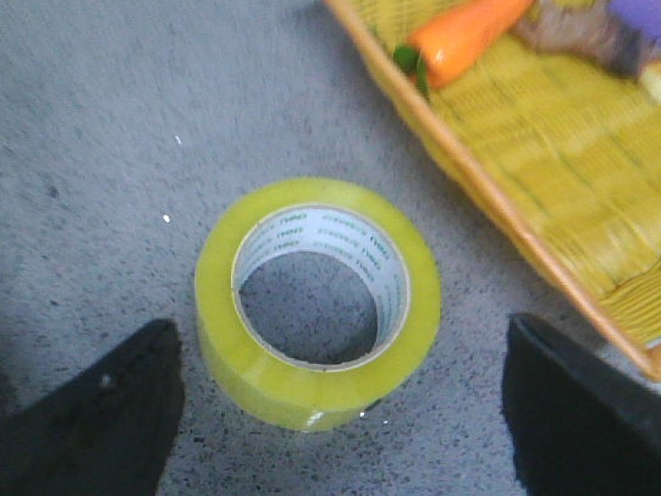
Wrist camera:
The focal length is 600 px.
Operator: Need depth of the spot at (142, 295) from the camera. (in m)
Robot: 0.298
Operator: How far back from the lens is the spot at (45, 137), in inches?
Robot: 12.8
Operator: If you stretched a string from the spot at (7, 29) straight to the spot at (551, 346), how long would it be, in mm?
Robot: 364
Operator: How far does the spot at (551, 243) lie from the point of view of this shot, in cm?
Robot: 34.7
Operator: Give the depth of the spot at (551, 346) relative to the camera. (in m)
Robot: 0.099
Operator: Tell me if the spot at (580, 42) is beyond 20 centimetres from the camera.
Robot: Yep
